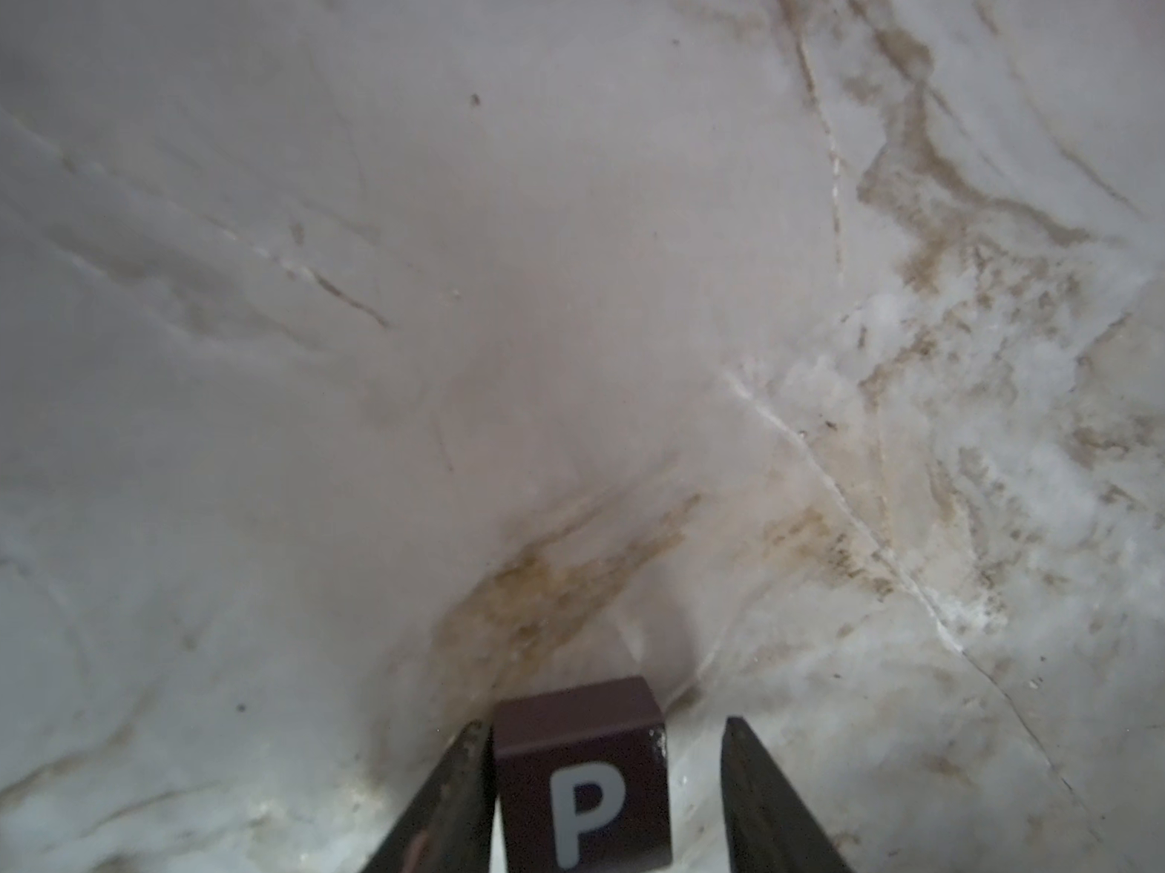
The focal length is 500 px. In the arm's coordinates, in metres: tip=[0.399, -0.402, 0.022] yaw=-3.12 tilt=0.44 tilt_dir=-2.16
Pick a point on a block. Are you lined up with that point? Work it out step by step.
Block: pixel (581, 743)
Where the gripper would land: (610, 745)
Offset right in the image ~ -0.009 m
Offset up in the image ~ 0.010 m
Image right, in the arm's axes = (cos(yaw), sin(yaw)) = (cos(-3.12), sin(-3.12)) = (-1.000, -0.022)
Image up, in the arm's axes = (-sin(yaw), cos(yaw)) = (0.022, -1.000)
Move = offset right * image right + offset up * image up = -0.009 * (-1.000, -0.022) + 0.010 * (0.022, -1.000) = (0.009, -0.010) m
Goal = tip + move = (0.399, -0.402) + (0.009, -0.010) = (0.408, -0.412) m
Distance to move = sqrt(0.009**2 + (-0.010)**2) = 0.013 m
Lined up (within 0.02 m)? 0.013 < 0.02, so yes
